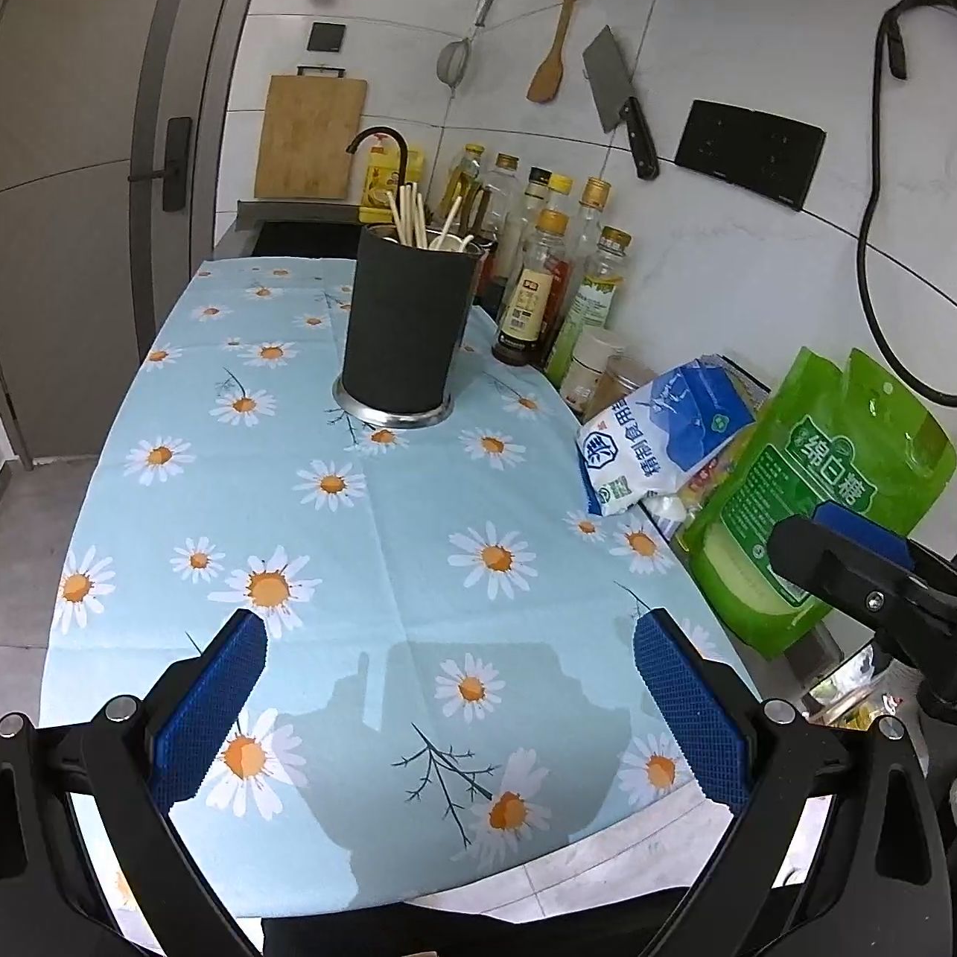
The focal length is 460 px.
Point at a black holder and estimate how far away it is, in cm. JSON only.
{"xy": [412, 296], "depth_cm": 33.8}
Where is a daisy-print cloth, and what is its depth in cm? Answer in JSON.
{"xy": [449, 713], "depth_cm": 22.9}
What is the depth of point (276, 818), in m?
0.164
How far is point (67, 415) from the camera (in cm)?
119.9
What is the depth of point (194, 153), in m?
0.833
